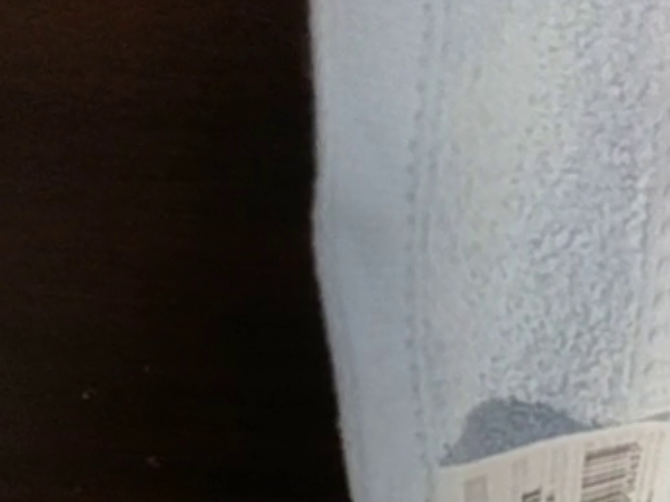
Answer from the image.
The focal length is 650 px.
depth of the spot at <556, 421>
a) 3 centimeters
b) 11 centimeters
c) 7 centimeters
d) 4 centimeters
b

What distance is there between the spot at <591, 373> and the spot at <157, 154>?
a) 32 centimeters
b) 8 centimeters
c) 16 centimeters
d) 4 centimeters
b

How far back from the lens is the spot at <157, 154>?
a) 10 centimeters
b) 7 centimeters
a

Where along the depth axis is the spot at <591, 373>, counting from the camera?
a) 3 centimeters
b) 5 centimeters
c) 11 centimeters
c

I want to know how far the spot at <88, 227> is from the camera.
a) 10 centimeters
b) 5 centimeters
c) 2 centimeters
d) 22 centimeters
a

Estimate how far from the lens the spot at <142, 406> is.
a) 11 centimeters
b) 17 centimeters
c) 7 centimeters
a

